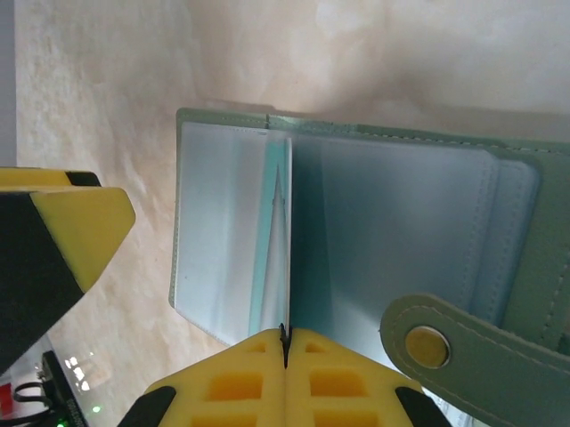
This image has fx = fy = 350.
How far from the camera would you say the spot at <419, 349> is? approximately 79 millimeters
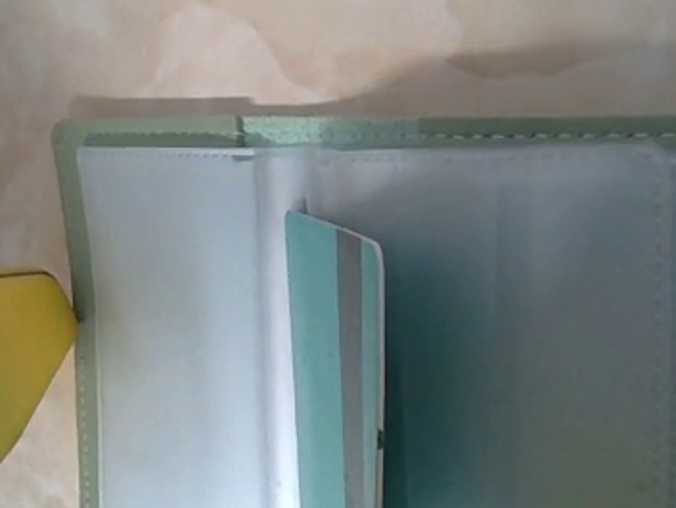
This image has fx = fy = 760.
How far from the camera would you say the spot at <343, 487> is? approximately 122 millimeters
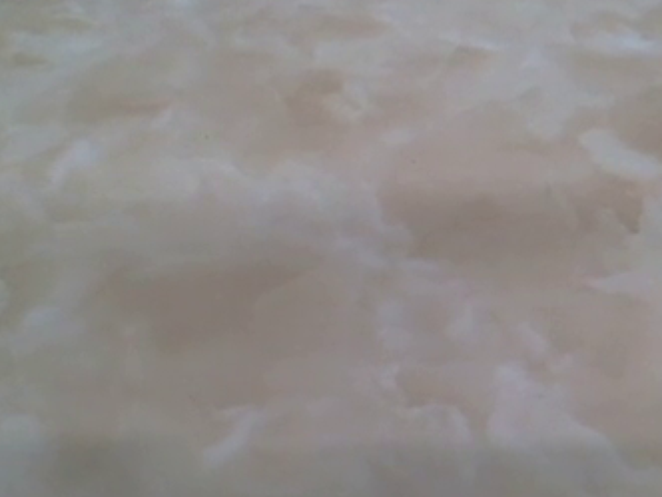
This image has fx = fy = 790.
How far from the camera would you say the spot at <10, 46> is? approximately 274 millimeters
